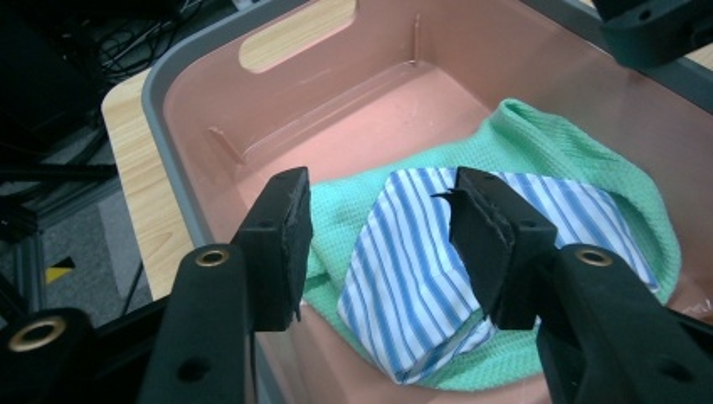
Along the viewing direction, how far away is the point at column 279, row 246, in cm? 8.0
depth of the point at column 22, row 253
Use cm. 104.7
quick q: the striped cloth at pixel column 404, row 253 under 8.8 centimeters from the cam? no
